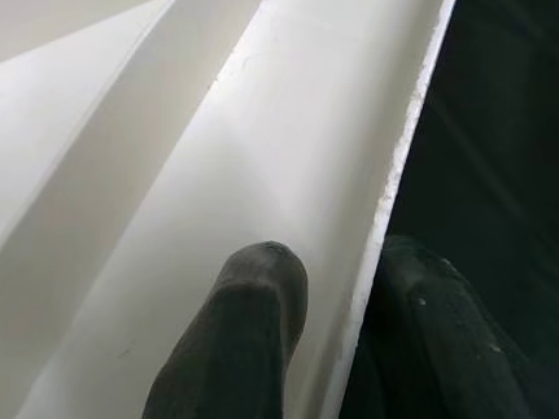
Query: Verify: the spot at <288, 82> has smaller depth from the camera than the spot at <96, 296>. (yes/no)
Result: no
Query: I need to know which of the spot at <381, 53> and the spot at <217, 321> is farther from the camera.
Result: spot at <381, 53>
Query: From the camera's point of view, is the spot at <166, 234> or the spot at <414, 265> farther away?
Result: spot at <166, 234>
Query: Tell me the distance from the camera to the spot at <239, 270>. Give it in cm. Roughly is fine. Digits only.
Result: 8
